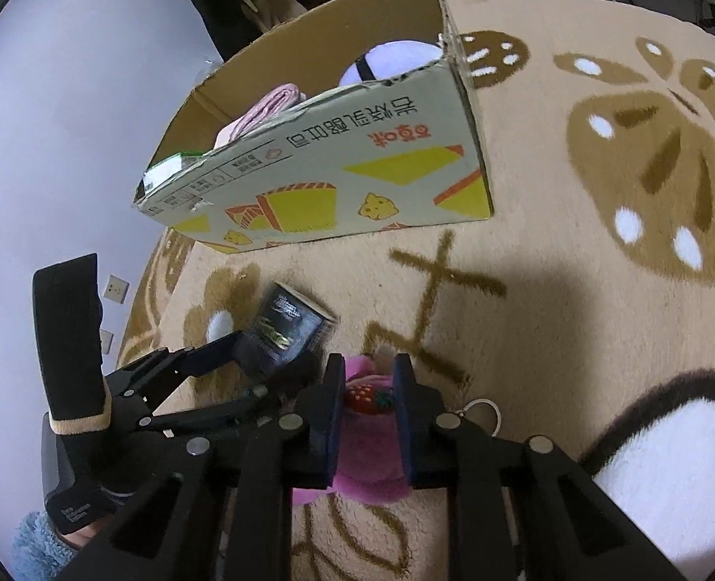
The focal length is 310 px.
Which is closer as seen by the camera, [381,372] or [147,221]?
[381,372]

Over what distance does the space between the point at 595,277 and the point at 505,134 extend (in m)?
0.116

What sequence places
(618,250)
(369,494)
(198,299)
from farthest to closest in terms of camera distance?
1. (198,299)
2. (618,250)
3. (369,494)

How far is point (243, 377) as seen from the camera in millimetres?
209

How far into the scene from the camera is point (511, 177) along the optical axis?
0.165m

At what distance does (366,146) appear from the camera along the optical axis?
0.122m

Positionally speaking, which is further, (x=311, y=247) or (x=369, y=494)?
(x=311, y=247)

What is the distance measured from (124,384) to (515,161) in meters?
0.282

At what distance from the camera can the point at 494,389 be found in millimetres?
136

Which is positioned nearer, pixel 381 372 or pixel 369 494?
pixel 369 494

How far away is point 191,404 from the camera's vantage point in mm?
231

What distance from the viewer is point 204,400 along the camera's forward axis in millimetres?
225

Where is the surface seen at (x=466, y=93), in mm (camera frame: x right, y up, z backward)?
(38, 70, -87)

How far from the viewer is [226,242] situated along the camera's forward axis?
0.246 meters

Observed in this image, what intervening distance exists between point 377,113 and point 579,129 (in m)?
0.159

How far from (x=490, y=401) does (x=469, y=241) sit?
9.1 cm

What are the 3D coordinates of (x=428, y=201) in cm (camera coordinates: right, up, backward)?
(3.8, 4.9, -15.8)

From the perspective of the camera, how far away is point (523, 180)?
161 millimetres

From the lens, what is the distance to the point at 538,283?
14.2 centimetres

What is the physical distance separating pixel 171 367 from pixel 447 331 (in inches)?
6.78

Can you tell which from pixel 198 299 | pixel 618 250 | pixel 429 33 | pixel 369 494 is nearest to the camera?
pixel 369 494

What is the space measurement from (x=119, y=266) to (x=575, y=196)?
4.150 feet

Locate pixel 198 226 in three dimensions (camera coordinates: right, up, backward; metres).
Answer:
(-0.127, 0.050, -0.218)
